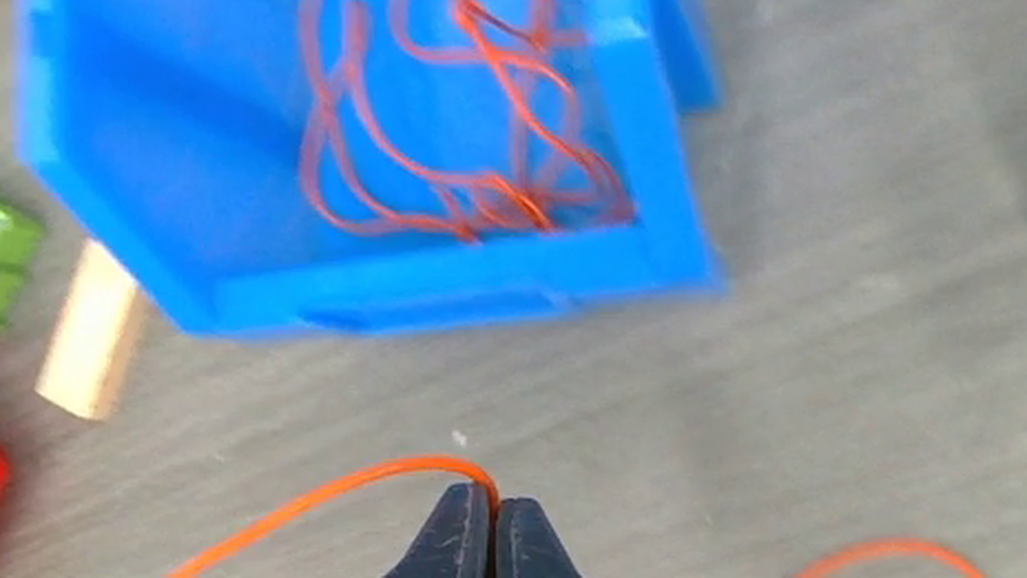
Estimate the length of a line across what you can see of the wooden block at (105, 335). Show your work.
Real span ≈ 3.0 cm
Edge pixels: (61, 320), (136, 346)
Span in pixels = √((136 - 61)² + (346 - 320)²) = 79 px
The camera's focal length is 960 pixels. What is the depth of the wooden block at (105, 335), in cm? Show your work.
Distance from the camera = focal length × real span / span in pixels = 960 × 3.0 / 79 = 36.5 cm
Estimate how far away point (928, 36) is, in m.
0.260
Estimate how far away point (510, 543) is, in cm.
11.8
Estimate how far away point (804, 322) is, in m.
0.269
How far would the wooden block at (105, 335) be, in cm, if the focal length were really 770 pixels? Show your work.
Distance from the camera = focal length × real span / span in pixels = 770 × 3.0 / 79 = 29.2 cm
